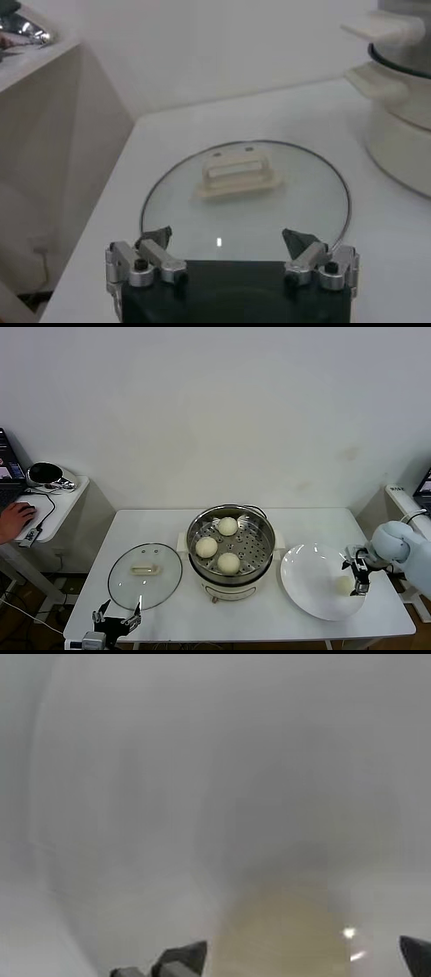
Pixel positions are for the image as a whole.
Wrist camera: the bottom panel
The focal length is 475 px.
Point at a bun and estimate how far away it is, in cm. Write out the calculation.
Location: (289, 935)
Endpoints: (212, 939), (346, 939)
Apparent size = 346 − 212 = 134 px
Actual size ≈ 8.0 cm
Depth = focal length × actual size ÷ apparent size = 475 × 8.0 ÷ 134 = 28.4 cm
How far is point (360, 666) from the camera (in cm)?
26.9
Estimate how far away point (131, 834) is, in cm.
26.3
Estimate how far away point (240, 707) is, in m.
0.26
